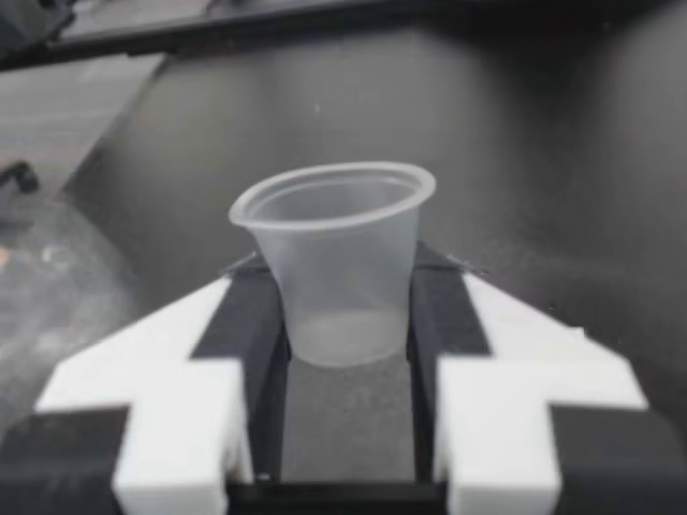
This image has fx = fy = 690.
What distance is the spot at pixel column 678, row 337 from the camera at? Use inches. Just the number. 10.2
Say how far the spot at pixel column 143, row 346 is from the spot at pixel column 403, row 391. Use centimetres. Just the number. 20.0
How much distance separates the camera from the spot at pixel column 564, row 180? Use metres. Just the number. 0.347
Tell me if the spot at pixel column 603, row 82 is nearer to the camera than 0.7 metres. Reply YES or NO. YES
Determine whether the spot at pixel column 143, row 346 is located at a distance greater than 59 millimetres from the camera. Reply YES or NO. YES
